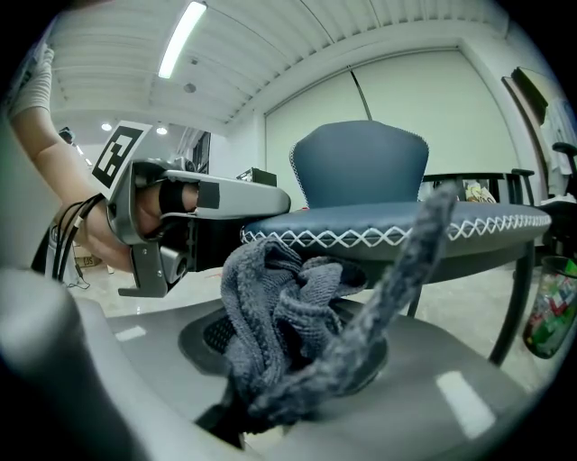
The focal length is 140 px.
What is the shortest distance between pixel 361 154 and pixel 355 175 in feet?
0.265

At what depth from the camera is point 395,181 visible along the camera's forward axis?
1.183ft

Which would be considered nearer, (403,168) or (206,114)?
(403,168)

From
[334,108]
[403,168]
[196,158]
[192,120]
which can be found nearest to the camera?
[403,168]

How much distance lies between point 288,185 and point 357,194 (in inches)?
72.17

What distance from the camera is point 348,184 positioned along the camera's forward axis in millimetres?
416

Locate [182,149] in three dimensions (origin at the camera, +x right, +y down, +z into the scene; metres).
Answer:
(-5.792, -4.314, 5.720)

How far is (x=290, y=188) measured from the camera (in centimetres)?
212.4

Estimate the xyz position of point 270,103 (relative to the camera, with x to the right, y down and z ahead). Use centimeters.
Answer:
(-34.8, -234.8, 204.2)

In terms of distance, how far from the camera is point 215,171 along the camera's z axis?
341.4 cm

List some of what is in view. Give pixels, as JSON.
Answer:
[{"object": "crumpled grey cloth", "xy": [279, 315]}]

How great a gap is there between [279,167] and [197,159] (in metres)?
5.629

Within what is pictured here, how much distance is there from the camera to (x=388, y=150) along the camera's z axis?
1.177ft

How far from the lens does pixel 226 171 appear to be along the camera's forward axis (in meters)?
3.006

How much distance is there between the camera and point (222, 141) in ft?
10.160

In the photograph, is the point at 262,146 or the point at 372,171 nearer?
the point at 372,171

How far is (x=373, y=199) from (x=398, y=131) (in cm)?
29.0

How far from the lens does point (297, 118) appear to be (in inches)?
74.40
